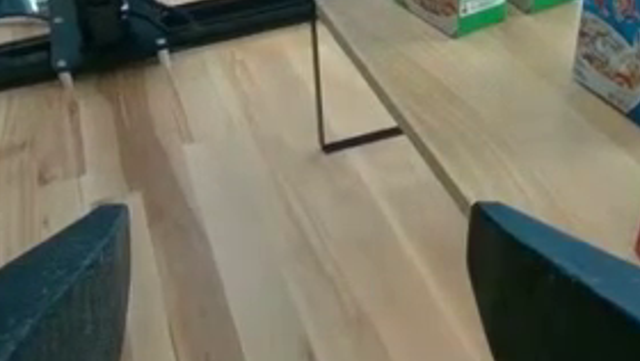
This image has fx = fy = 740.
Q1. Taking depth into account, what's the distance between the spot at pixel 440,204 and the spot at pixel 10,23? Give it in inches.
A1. They're about 22.9 inches apart.

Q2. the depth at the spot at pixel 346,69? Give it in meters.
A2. Around 0.754 meters.

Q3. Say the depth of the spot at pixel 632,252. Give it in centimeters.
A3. Roughly 34.7 centimeters from the viewpoint.

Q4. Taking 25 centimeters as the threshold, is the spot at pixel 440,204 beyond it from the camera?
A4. yes

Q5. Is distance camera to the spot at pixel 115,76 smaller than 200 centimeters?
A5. yes

